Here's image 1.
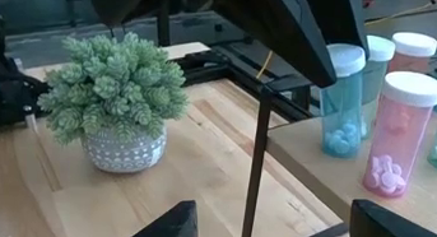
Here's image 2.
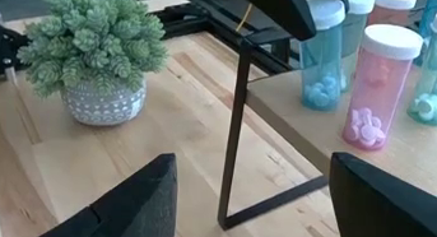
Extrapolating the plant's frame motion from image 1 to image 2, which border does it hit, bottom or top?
top
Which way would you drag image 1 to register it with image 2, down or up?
up
